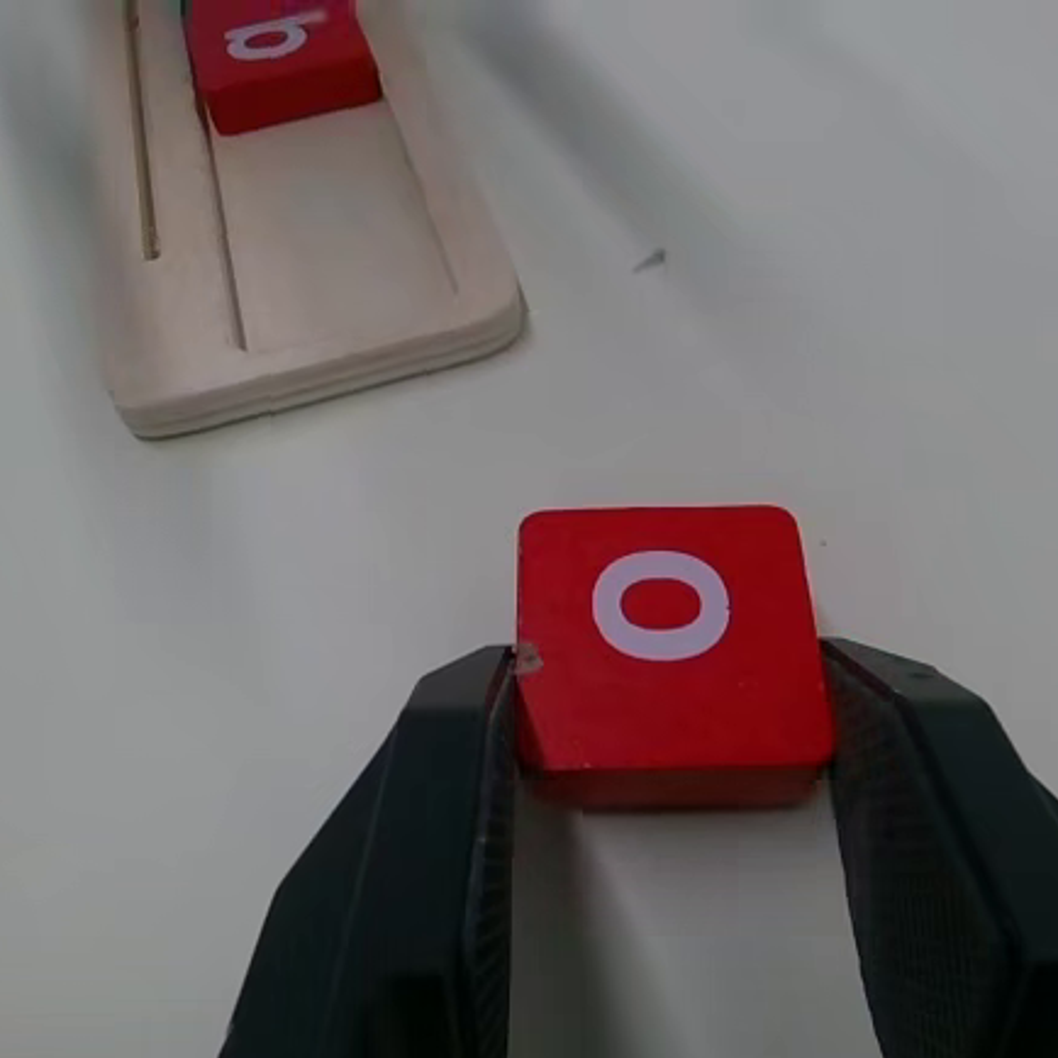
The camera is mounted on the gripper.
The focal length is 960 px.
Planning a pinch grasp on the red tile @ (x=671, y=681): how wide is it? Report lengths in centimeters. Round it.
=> 3
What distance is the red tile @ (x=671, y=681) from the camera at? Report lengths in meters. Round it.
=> 0.09
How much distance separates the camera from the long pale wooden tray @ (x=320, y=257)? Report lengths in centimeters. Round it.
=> 17
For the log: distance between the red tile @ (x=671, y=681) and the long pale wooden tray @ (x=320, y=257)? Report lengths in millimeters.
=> 118
